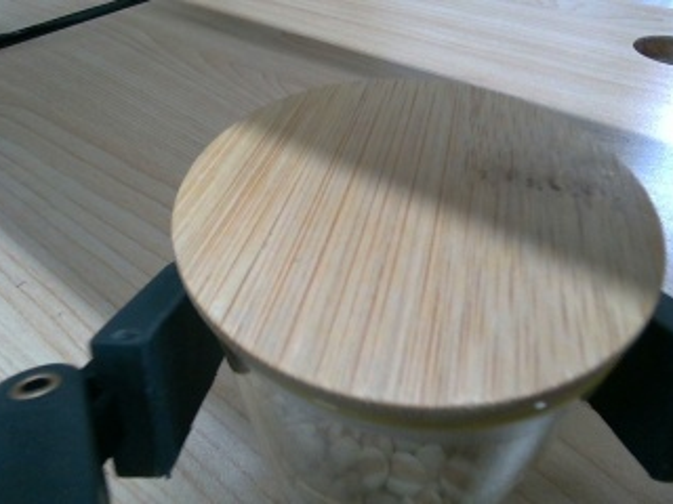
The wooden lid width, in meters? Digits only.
0.058
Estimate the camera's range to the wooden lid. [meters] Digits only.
0.055
